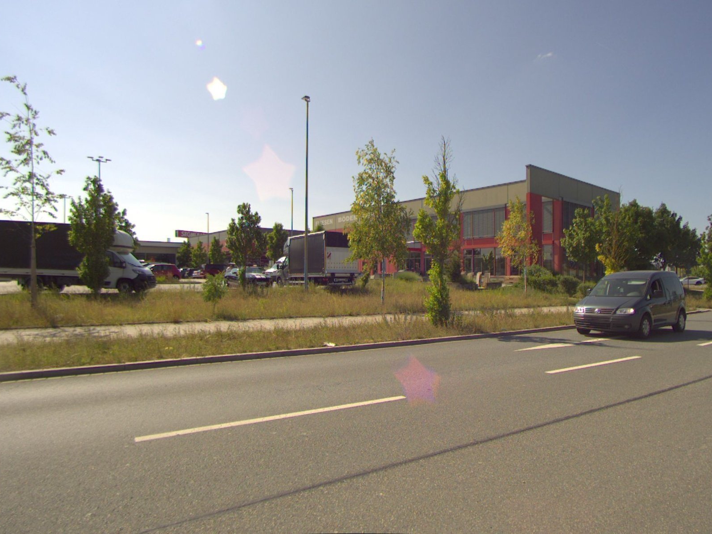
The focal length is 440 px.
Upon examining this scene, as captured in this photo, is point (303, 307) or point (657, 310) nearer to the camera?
point (657, 310)

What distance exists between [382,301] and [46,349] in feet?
37.8

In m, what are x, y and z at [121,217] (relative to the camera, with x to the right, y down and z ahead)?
(-17.32, -3.51, 32.55)

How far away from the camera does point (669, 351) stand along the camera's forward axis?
28.6 feet

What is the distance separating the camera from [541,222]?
157 ft

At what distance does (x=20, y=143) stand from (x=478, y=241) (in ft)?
158

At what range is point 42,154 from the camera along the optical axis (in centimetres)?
1357

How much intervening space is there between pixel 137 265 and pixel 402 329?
52.8 ft

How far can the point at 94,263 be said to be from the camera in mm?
19093

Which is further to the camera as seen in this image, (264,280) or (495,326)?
(264,280)

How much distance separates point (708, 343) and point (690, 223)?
55.3 m

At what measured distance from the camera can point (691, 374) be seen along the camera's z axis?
265 inches

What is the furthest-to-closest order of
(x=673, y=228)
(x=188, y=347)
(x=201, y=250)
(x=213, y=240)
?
(x=201, y=250) > (x=213, y=240) > (x=673, y=228) > (x=188, y=347)

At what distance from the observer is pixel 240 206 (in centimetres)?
2261

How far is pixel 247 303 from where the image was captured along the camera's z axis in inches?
614

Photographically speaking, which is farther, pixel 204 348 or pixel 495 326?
pixel 495 326

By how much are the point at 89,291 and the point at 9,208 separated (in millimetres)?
6707

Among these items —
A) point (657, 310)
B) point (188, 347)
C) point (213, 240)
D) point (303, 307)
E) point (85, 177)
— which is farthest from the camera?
point (213, 240)

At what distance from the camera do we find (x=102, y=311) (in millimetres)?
12727

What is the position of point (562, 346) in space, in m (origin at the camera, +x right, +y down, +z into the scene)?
(4.51, 1.68, 9.52)

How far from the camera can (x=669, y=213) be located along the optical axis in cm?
4890

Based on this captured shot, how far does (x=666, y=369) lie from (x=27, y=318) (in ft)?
47.9

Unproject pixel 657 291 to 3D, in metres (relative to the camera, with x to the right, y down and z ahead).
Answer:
(8.54, 0.68, 12.29)
